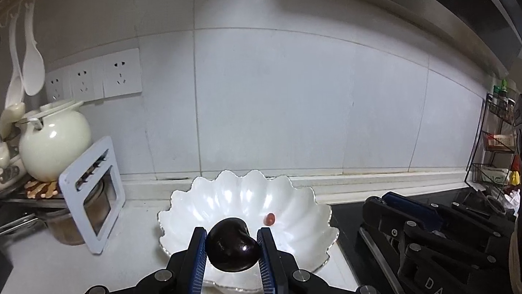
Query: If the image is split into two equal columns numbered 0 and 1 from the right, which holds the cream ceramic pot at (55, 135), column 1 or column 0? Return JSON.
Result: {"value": "column 1"}
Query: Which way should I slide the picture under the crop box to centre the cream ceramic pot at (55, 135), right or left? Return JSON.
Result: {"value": "right"}
